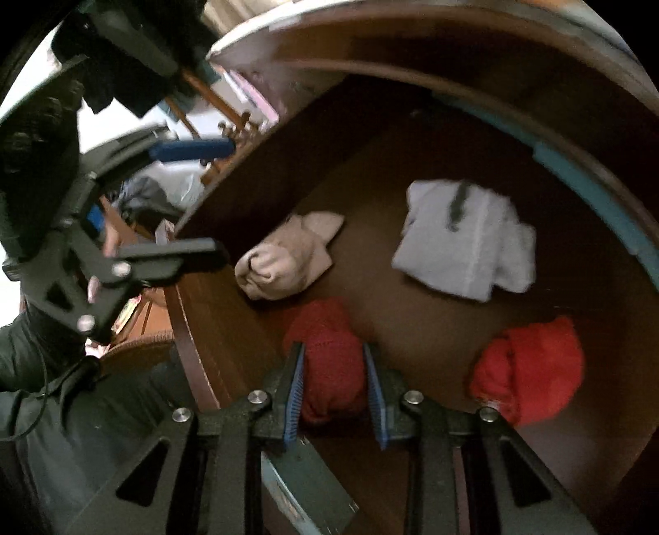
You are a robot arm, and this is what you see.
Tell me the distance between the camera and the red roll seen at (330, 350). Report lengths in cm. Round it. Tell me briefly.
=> Approximately 12 cm.
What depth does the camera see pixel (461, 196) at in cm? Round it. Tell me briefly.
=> 14 cm from the camera.
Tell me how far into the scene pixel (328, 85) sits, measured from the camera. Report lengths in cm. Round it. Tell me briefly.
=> I'd say 17 cm.
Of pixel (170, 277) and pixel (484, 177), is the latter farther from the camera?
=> yes
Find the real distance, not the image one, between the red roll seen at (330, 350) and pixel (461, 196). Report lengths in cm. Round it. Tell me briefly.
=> Roughly 13 cm.
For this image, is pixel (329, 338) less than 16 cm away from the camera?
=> yes
